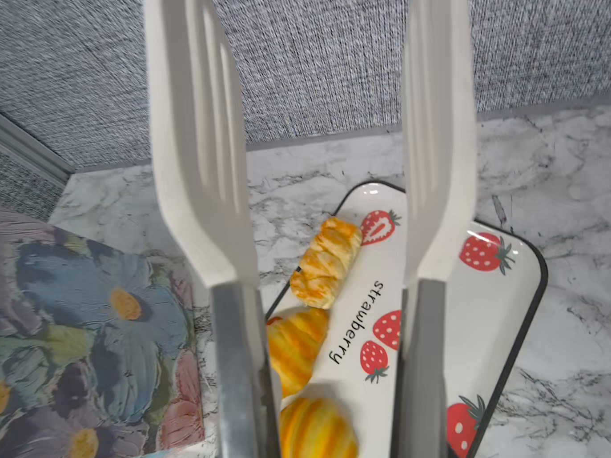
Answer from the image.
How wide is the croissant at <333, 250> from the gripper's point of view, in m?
0.056 metres
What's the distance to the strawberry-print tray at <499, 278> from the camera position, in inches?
13.8 inches
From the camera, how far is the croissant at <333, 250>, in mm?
362 millimetres
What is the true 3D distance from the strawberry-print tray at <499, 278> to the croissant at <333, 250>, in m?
0.200 metres
